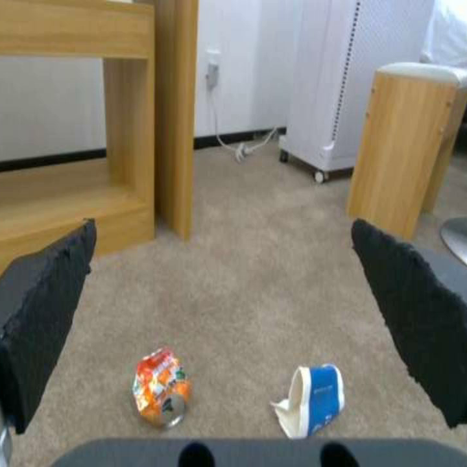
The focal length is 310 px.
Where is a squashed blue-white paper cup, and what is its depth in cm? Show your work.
Pixel: (314, 399)
Endpoints: (278, 422), (340, 374)
Apparent size = sqrt((340 - 278)^2 + (422 - 374)^2) = 78 px
Actual size ≈ 13.0 cm
Depth = focal length * actual size / apparent size = 310 * 13.0 / 78 = 51.7 cm
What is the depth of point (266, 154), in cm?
172.8
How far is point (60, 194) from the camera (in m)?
0.94
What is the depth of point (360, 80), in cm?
132.7
